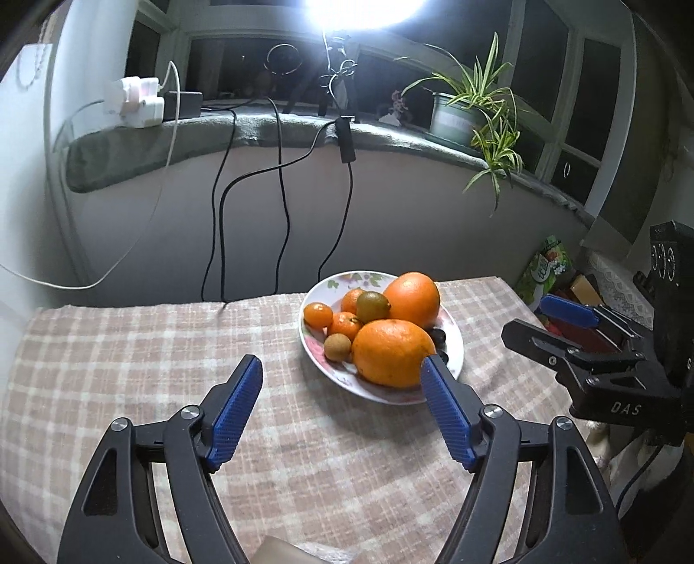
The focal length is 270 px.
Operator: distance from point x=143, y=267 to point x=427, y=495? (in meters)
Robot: It comes to 0.496 m.
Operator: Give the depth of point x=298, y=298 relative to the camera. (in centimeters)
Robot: Estimated at 32.9 cm.
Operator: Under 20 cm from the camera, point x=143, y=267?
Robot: No.
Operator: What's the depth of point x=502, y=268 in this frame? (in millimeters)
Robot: Depth: 690 mm.
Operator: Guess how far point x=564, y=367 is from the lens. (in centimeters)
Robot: Maybe 9.6 cm.
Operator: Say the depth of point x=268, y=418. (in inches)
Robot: About 8.0 in.
